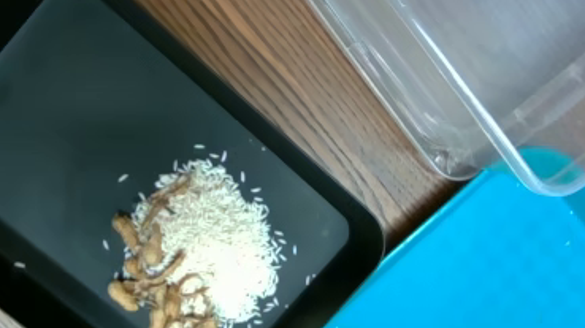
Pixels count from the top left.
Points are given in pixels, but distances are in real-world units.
The direct distance between point 533,135 and point 145,260 works out to 10.7 inches.
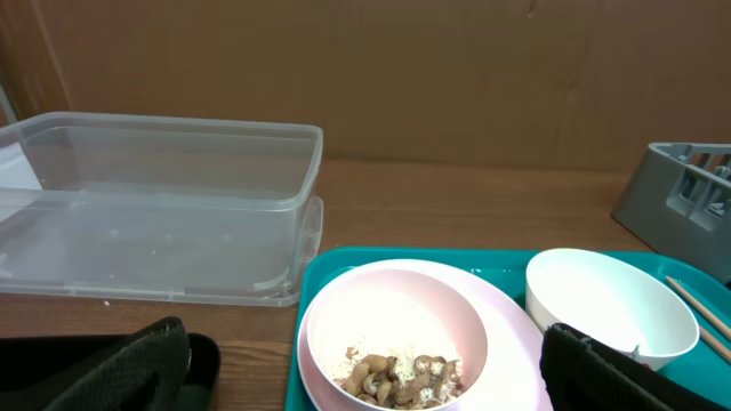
The direct distance between point 194,254 and point 401,346 works out to 7.3 inches.
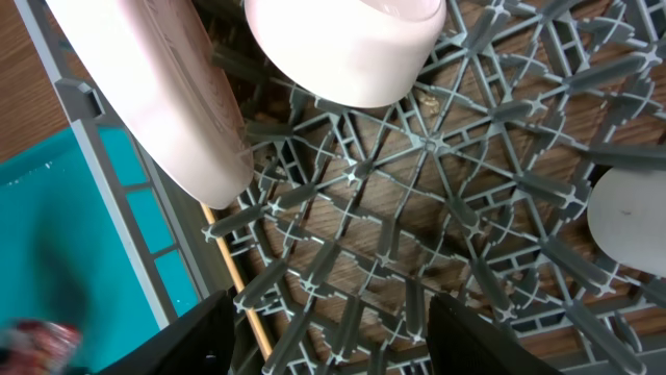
The direct distance between point 295,180 and point 631,214 works out to 9.0 inches.
